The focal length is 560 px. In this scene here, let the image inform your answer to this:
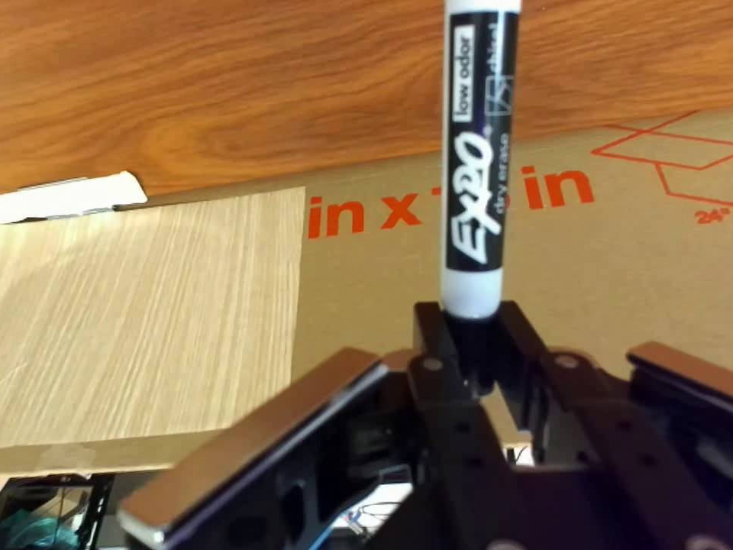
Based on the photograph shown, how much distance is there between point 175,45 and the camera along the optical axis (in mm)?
277

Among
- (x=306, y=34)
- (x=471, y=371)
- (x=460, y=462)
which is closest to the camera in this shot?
(x=460, y=462)

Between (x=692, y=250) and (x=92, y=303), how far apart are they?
0.32 m

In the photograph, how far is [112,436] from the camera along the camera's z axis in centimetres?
27.6

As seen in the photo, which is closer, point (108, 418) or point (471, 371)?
point (471, 371)

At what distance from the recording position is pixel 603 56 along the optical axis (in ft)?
0.91

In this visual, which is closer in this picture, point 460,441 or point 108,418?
point 460,441

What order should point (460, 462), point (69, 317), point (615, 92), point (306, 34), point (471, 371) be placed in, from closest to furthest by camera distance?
point (460, 462), point (471, 371), point (306, 34), point (615, 92), point (69, 317)

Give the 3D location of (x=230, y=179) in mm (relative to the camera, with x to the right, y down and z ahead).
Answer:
(-85, -59, 349)

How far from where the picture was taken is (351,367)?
121mm

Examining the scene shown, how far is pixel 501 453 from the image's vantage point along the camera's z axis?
9.0 cm

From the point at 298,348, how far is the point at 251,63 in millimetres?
146

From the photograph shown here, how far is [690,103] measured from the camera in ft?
0.97

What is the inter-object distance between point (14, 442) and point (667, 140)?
0.38 meters

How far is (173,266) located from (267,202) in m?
0.07

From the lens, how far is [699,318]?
24.5cm

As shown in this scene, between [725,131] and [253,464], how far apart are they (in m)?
0.31

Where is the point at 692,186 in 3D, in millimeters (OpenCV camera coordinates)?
(166, -45, 282)

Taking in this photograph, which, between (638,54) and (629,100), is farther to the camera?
(629,100)

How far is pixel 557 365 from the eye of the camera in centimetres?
12.5

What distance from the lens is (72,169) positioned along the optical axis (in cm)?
34.4

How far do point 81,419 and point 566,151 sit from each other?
11.60 inches

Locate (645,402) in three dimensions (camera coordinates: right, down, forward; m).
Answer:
(0.057, 0.026, 0.114)
